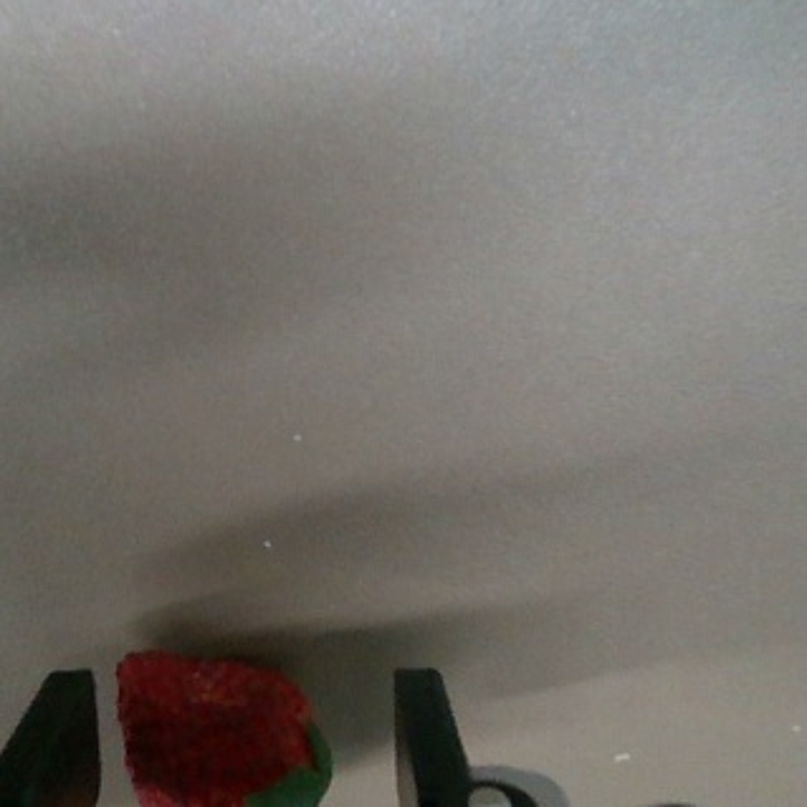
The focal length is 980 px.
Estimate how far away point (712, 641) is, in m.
0.168
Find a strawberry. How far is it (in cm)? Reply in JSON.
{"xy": [228, 755], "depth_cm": 14.9}
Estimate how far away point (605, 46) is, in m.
0.133
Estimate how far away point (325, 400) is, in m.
0.149
